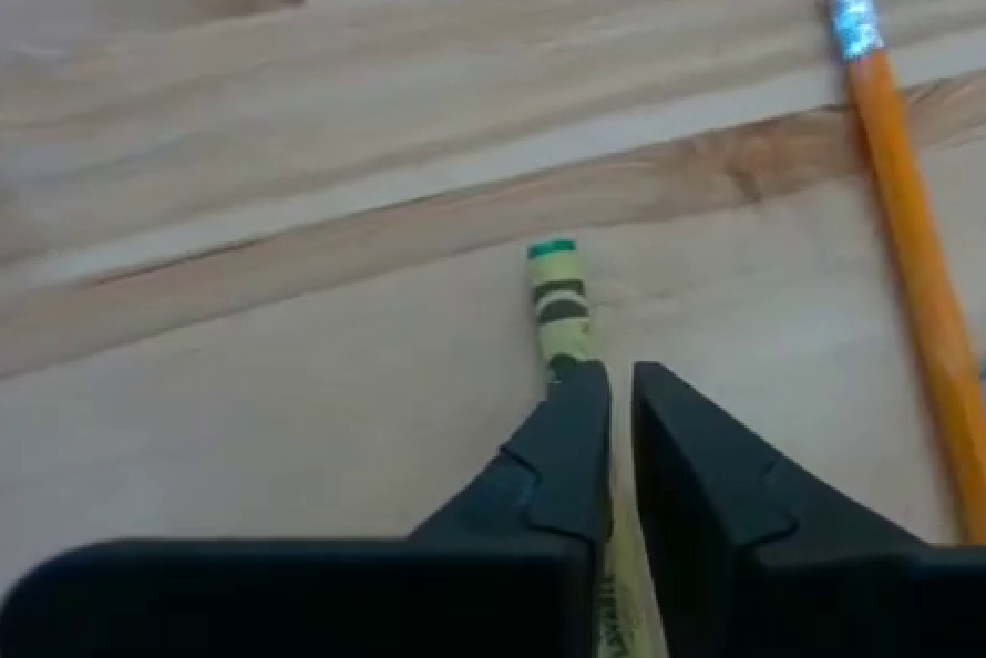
Find: distance between gripper tips and the orange pencil.
=> 2.3 in
With 0.3 in more along my pointing direction, would I still be short of the green-tipped yellow-green crayon at 557,266?
=> yes
In the gripper frame, how far must I translate up or down so I'm aligned with the green-tipped yellow-green crayon at 557,266?
=> up 0.6 in
For the green-tipped yellow-green crayon at 557,266, what's the left/right correction for the gripper?
=> left 0.4 in
